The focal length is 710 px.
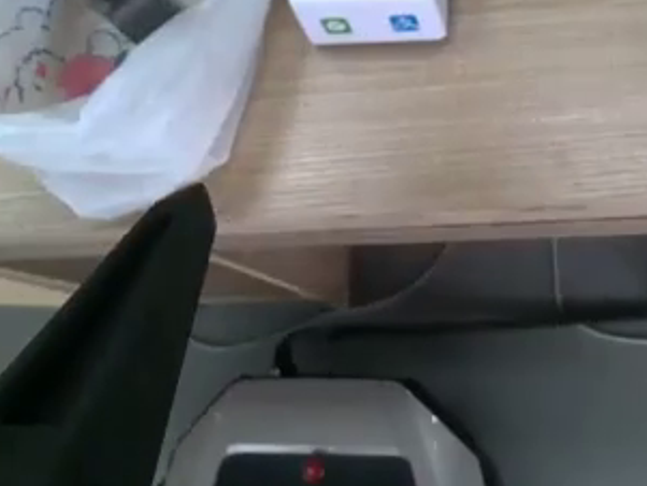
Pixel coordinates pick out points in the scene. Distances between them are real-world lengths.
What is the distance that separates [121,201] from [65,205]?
36mm

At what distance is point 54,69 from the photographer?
0.539 meters

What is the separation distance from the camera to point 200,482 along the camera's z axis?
95.0 cm

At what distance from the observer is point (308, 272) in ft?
3.362

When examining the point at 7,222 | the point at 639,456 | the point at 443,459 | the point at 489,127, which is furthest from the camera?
the point at 639,456

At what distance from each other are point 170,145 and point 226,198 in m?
0.057

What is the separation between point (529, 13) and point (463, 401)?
0.804 metres

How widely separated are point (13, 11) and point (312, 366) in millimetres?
823

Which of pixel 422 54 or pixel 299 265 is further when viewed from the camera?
pixel 299 265

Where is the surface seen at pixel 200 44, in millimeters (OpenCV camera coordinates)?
(-71, -120, 440)

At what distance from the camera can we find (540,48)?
43.9cm

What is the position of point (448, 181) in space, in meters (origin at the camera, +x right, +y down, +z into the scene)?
(0.080, -0.039, 0.440)

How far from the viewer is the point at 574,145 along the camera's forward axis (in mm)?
419

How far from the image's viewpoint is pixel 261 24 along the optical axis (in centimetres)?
47.6

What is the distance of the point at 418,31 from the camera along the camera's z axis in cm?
45.0

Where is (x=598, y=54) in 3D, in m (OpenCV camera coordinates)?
(0.174, -0.119, 0.426)

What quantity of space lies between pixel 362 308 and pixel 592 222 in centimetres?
78.0

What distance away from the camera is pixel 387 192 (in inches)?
17.80

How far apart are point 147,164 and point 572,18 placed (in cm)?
28.5

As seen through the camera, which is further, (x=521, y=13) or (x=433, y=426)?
(x=433, y=426)

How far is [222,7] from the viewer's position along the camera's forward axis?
17.78 inches

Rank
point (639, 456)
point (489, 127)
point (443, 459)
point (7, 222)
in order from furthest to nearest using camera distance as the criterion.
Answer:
1. point (639, 456)
2. point (443, 459)
3. point (7, 222)
4. point (489, 127)

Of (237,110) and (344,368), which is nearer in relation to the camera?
(237,110)
